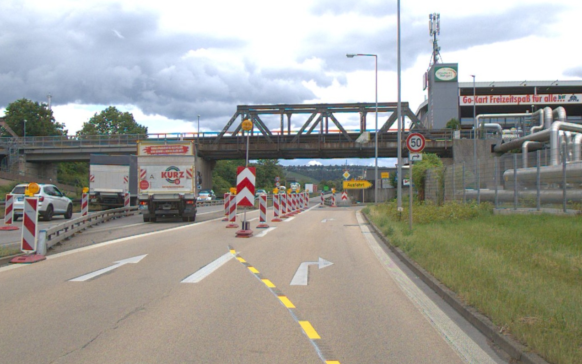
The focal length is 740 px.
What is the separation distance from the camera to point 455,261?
13520 mm

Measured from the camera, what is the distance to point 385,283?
40.2 feet

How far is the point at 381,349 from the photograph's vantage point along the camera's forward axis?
7206 mm

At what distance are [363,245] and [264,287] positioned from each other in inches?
365

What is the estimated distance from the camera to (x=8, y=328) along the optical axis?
26.9 ft

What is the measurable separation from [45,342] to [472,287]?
572cm

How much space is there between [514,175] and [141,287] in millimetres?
23240

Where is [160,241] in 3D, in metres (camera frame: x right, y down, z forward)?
(-3.77, 1.63, 21.44)

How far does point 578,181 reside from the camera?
25.2 metres

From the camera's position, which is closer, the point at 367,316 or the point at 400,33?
the point at 367,316

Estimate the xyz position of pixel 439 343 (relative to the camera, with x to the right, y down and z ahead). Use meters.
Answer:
(1.52, 1.56, 7.48)

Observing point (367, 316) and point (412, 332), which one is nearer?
point (412, 332)

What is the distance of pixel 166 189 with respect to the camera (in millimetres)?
32580

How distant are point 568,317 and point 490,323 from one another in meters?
1.13

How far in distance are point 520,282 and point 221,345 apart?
16.3 feet

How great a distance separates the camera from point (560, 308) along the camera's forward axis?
7.81 m

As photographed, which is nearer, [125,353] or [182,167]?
[125,353]

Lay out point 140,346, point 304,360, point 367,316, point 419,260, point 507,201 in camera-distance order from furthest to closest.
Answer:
point 507,201 → point 419,260 → point 367,316 → point 140,346 → point 304,360

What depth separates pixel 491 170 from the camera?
3441 centimetres

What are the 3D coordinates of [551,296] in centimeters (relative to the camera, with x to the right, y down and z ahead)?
(323, 135, 910)

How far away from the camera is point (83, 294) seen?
10.8 meters

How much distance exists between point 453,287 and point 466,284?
42cm

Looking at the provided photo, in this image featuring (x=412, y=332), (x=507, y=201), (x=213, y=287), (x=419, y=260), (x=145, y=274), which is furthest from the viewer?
(x=507, y=201)
